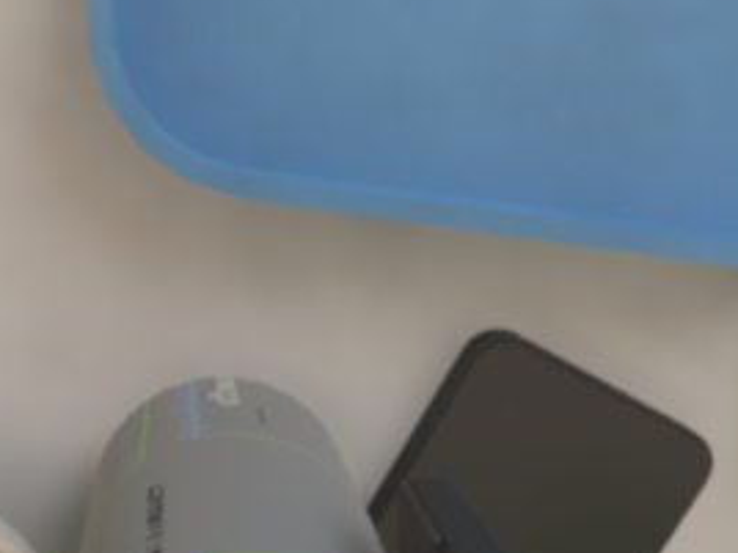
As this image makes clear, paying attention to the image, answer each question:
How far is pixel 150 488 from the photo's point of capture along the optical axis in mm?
170

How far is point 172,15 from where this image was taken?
0.20m

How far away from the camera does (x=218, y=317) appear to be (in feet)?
0.73

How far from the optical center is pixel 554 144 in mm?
229

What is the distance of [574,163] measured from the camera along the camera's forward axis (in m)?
0.23

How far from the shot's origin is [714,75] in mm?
234

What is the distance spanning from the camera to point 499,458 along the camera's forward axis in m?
0.24
